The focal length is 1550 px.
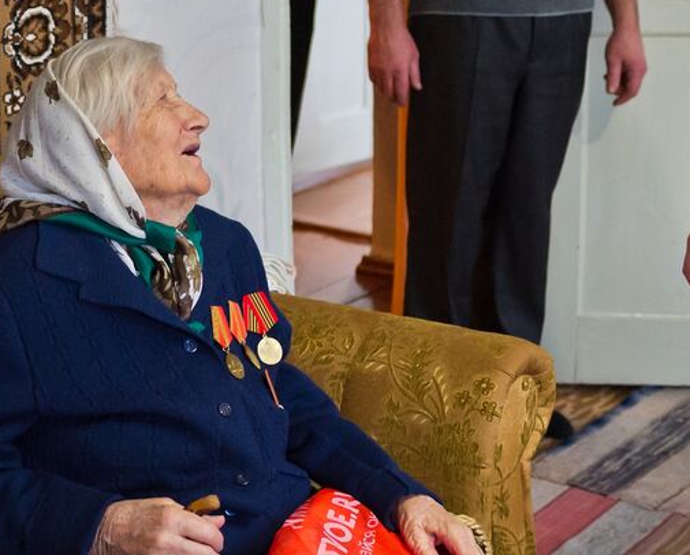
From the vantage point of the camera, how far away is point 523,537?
1846 millimetres

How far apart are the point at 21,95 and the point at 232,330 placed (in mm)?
711

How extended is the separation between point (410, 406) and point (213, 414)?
322 millimetres

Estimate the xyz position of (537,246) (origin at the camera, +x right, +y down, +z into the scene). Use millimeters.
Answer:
(385, -62, 3099)

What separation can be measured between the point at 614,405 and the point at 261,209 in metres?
1.05

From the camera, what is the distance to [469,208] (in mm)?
3021

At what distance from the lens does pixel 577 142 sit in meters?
3.33

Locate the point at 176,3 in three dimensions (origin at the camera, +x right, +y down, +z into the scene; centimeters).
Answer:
(-27, -45, 252)

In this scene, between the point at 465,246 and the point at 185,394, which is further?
the point at 465,246

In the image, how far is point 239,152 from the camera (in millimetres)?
2701

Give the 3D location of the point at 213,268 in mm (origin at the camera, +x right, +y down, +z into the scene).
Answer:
(-146, -10, 1739)

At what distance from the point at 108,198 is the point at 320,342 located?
0.44 m

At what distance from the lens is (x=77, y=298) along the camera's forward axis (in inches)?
62.3

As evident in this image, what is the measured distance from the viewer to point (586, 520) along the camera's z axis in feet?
9.29

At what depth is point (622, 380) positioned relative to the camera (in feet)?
11.4

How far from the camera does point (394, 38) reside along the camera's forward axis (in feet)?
9.64

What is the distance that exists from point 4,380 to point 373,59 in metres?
1.58

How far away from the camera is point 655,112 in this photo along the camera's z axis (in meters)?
3.29

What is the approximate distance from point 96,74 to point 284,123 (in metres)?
1.13

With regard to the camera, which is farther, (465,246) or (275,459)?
(465,246)
